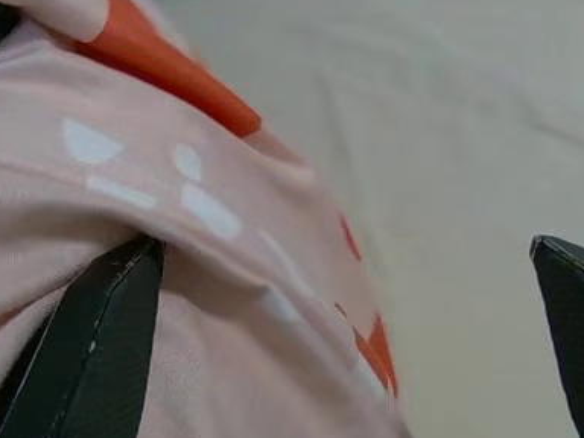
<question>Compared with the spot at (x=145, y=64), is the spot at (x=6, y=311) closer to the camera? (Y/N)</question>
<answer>Y</answer>
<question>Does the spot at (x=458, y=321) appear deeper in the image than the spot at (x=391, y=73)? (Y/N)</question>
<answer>N</answer>
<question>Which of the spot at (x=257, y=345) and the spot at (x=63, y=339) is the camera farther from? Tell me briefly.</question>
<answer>The spot at (x=257, y=345) sits farther back.</answer>
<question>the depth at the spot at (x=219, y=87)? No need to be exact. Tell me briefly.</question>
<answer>Maybe 165 millimetres.</answer>
